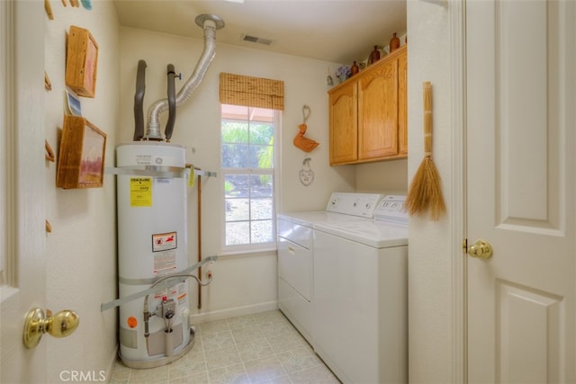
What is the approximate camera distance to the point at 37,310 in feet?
1.76

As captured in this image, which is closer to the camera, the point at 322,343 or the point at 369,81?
the point at 322,343

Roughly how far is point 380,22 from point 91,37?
6.55 ft

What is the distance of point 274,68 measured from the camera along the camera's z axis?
8.82ft

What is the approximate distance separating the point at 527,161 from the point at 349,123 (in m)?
1.75

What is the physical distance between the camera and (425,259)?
1304mm

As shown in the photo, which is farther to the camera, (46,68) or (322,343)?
(322,343)

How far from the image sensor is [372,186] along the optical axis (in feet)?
9.06

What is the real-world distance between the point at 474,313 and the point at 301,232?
128 centimetres

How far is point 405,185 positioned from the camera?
2.38 m

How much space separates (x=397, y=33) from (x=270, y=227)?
6.86 feet

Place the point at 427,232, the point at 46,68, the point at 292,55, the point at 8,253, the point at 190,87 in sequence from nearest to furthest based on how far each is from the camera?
the point at 8,253
the point at 46,68
the point at 427,232
the point at 190,87
the point at 292,55

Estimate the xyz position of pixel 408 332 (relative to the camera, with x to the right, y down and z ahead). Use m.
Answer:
(0.63, 0.74, 1.43)

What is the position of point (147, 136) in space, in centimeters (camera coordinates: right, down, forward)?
(-106, -42, 205)

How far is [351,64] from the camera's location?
2896 mm

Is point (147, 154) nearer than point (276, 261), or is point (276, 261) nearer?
point (147, 154)

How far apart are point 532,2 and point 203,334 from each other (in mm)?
2735

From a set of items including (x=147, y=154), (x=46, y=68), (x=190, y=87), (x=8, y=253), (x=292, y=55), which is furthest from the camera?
(x=292, y=55)

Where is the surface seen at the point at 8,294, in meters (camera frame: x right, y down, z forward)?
(-0.46, 0.17, 0.45)

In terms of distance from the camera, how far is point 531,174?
0.91m

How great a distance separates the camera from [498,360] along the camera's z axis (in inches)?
40.3

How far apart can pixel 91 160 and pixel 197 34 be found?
65.1 inches

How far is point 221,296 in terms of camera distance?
8.31 ft
